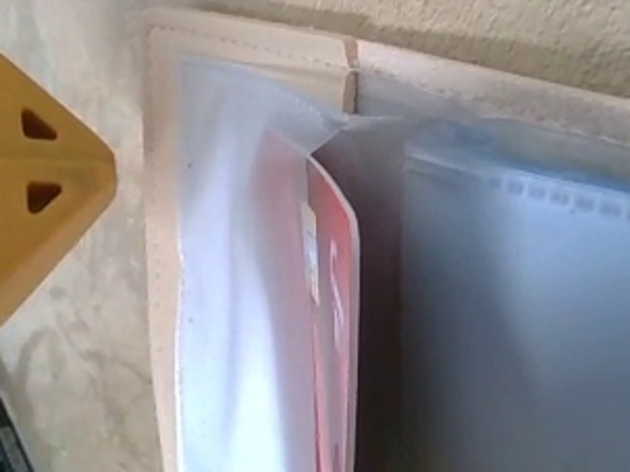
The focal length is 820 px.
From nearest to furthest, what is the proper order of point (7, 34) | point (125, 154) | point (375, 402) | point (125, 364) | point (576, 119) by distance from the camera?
point (576, 119) → point (375, 402) → point (125, 154) → point (125, 364) → point (7, 34)

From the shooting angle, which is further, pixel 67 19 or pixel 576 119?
pixel 67 19

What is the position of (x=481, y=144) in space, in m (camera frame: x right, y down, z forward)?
(0.017, -0.009, 0.085)

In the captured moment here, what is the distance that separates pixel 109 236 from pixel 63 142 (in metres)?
0.077

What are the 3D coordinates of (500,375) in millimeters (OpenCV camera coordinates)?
(19, 14, 84)

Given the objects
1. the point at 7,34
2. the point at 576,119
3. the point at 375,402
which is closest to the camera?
the point at 576,119

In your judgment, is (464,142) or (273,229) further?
(273,229)

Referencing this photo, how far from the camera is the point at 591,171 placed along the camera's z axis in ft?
0.241

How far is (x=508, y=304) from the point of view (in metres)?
0.081

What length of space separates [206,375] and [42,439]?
0.764 feet

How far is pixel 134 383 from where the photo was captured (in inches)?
8.42

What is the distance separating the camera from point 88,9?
0.599ft

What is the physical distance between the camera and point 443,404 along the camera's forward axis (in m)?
0.092

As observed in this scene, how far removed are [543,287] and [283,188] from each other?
48 millimetres

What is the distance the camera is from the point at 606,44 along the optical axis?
70 mm

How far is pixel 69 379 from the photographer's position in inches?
11.01

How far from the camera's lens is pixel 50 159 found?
12.8 centimetres

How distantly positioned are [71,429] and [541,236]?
25.3 cm

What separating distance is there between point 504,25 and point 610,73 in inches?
0.52

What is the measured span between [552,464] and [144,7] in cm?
11.5

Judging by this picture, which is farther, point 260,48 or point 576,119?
point 260,48

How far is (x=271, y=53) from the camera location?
116 mm

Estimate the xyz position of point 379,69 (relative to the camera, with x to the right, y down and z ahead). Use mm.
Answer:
(8, -20, 97)
